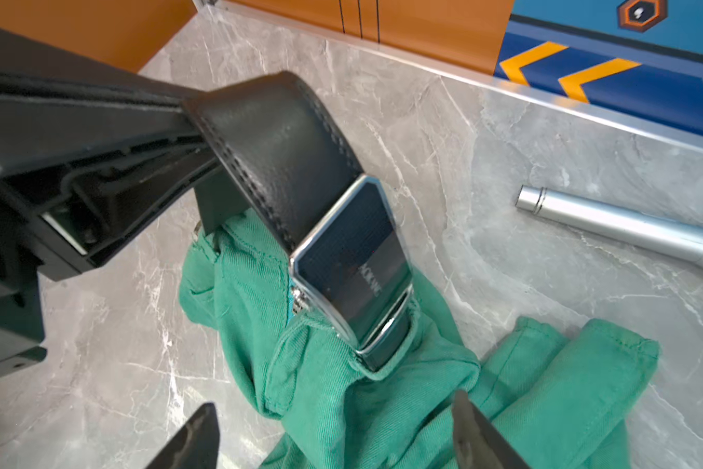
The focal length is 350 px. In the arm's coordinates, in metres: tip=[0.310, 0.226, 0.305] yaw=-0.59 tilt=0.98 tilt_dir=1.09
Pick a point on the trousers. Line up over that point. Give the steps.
Trousers: pixel (387, 445)
Spot straight below the gripper: (380, 428)
Gap right in the image ≈ 0.006 m
Gap up in the image ≈ -0.011 m
Image right, in the arm's axes = (cos(yaw), sin(yaw)) = (cos(-0.59), sin(-0.59)) = (0.831, -0.556)
Image up, in the arm's axes = (-sin(yaw), cos(yaw)) = (0.556, 0.831)
Move = gap right * image right + gap up * image up = 0.006 * (0.831, -0.556) + (-0.011) * (0.556, 0.831) = (-0.001, -0.012) m
Target = tip + move = (0.310, 0.226) + (-0.001, -0.012) = (0.309, 0.214) m
Length of the move = sqrt((-0.001)^2 + (-0.012)^2) = 0.012 m
Lined up to begin with (within 0.02 m)? 0.012 < 0.02, so yes
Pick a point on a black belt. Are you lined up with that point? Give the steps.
Black belt: pixel (281, 144)
Spot straight below the gripper: (380, 428)
Gap right in the image ≈ -0.015 m
Gap up in the image ≈ 0.073 m
Image right, in the arm's axes = (cos(yaw), sin(yaw)) = (cos(-0.59), sin(-0.59)) = (0.831, -0.556)
Image up, in the arm's axes = (-sin(yaw), cos(yaw)) = (0.556, 0.831)
Move = gap right * image right + gap up * image up = -0.015 * (0.831, -0.556) + 0.073 * (0.556, 0.831) = (0.028, 0.069) m
Target = tip + move = (0.310, 0.226) + (0.028, 0.069) = (0.338, 0.295) m
Length of the move = sqrt(0.028^2 + 0.069^2) = 0.074 m
Lined up (within 0.02 m)? 0.074 >= 0.02, so no
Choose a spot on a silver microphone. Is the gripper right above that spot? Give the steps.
Silver microphone: pixel (647, 235)
Spot straight below the gripper: (380, 428)
Gap right in the image ≈ 0.282 m
Gap up in the image ≈ 0.166 m
Image right, in the arm's axes = (cos(yaw), sin(yaw)) = (cos(-0.59), sin(-0.59)) = (0.831, -0.556)
Image up, in the arm's axes = (-sin(yaw), cos(yaw)) = (0.556, 0.831)
Move = gap right * image right + gap up * image up = 0.282 * (0.831, -0.556) + 0.166 * (0.556, 0.831) = (0.327, -0.019) m
Target = tip + move = (0.310, 0.226) + (0.327, -0.019) = (0.637, 0.207) m
Length of the move = sqrt(0.327^2 + (-0.019)^2) = 0.328 m
Lined up (within 0.02 m)? 0.328 >= 0.02, so no
